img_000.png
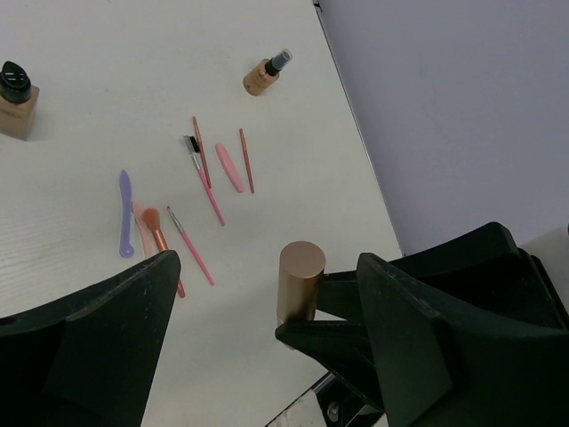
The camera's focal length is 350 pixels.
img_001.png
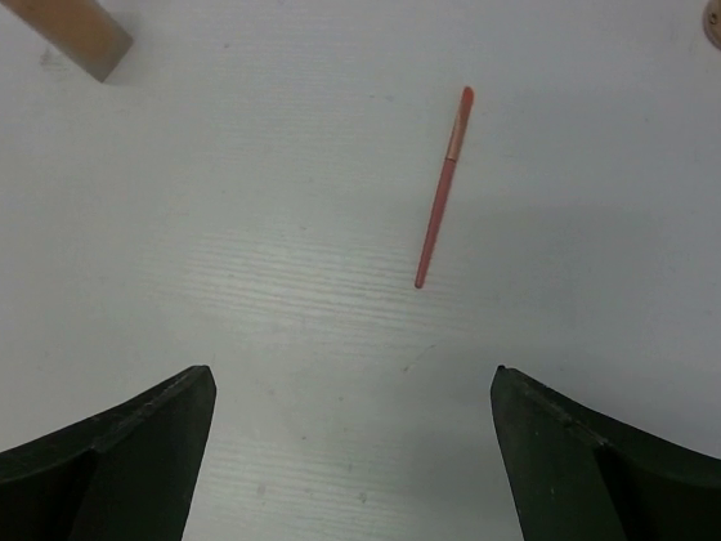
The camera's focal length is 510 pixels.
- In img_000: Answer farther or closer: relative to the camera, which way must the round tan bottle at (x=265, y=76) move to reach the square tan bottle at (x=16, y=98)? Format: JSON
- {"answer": "closer"}
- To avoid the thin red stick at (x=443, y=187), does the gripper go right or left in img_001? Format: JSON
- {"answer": "left"}
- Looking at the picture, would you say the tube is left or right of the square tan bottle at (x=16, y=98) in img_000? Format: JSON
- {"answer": "right"}
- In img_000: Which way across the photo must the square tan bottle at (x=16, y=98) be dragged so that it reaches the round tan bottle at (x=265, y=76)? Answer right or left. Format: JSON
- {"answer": "right"}
